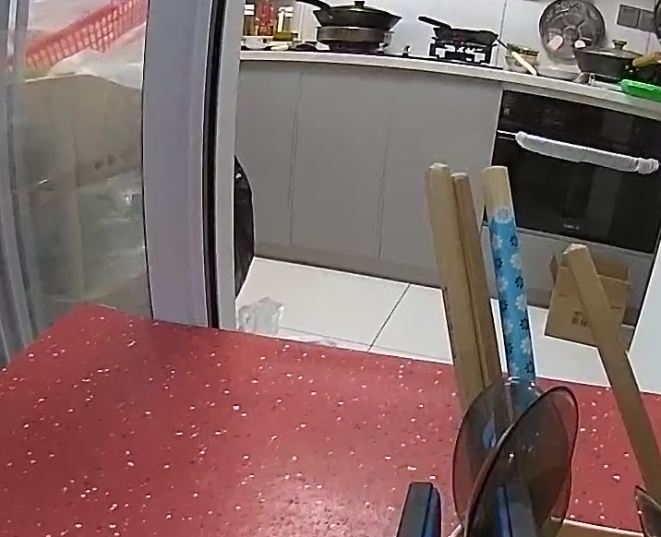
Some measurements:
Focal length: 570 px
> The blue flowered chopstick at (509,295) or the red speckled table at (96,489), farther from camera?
the red speckled table
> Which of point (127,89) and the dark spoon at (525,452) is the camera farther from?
point (127,89)
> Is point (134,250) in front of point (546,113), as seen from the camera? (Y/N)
Y
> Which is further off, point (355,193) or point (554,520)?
point (355,193)
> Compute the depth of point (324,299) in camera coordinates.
1873 mm
